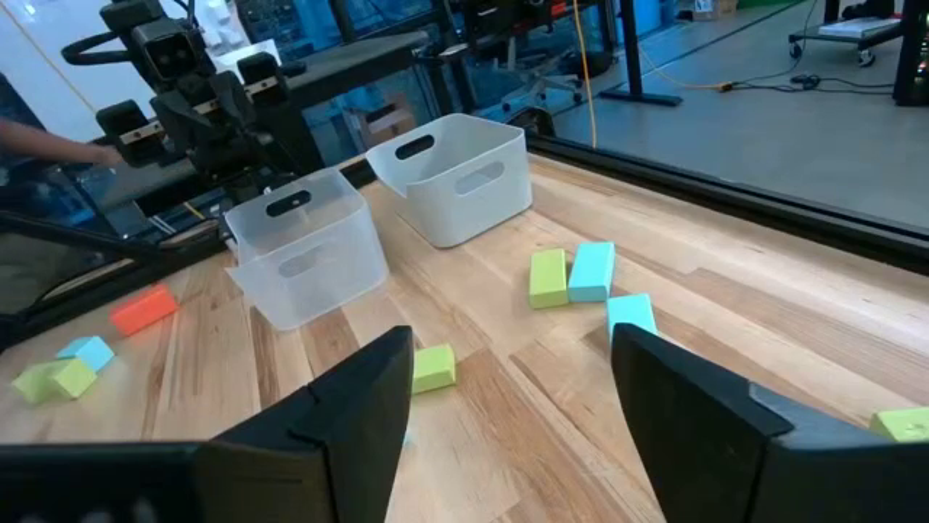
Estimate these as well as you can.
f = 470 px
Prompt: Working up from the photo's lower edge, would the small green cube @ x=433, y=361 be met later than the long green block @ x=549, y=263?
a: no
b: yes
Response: a

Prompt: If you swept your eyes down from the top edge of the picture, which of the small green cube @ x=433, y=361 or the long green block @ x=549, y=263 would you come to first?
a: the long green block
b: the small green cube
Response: a

